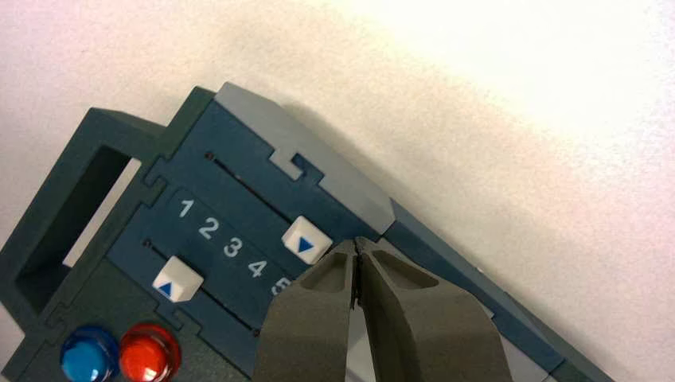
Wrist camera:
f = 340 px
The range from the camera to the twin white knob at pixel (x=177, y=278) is 153 mm.
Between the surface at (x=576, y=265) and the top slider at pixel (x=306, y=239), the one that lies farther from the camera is the surface at (x=576, y=265).
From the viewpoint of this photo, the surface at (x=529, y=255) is 231 mm away.
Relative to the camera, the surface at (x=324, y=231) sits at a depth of 156 mm.
